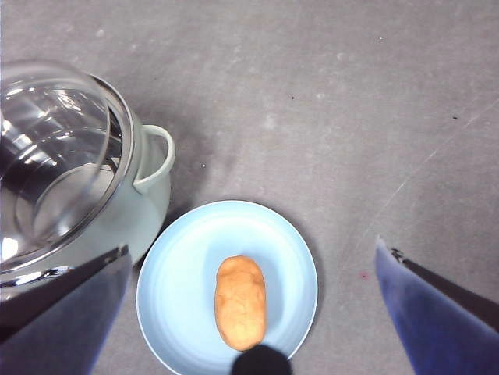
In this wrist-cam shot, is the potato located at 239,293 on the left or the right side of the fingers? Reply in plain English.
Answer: Left, judging by the image.
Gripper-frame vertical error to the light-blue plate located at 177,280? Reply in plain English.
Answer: You'd move 18.1 cm down.
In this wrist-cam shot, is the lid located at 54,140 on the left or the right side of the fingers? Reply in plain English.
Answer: Left, judging by the image.
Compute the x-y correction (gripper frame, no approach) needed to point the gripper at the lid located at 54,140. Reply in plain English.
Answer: The gripper should go 25.5 cm left and 3.6 cm down.
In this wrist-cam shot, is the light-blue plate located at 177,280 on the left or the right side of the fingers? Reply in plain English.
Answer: Left, judging by the image.
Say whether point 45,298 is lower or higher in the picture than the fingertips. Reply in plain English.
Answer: In the picture, point 45,298 appears lower than the fingertips.
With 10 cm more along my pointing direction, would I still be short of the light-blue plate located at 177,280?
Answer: Yes.
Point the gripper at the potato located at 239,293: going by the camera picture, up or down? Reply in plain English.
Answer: Move the hand down.
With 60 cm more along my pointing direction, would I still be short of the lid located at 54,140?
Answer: No.
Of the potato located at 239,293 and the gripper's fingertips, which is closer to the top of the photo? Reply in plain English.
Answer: The gripper's fingertips are closer to the top edge than the potato located at 239,293.
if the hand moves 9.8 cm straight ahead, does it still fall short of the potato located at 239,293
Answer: Yes.
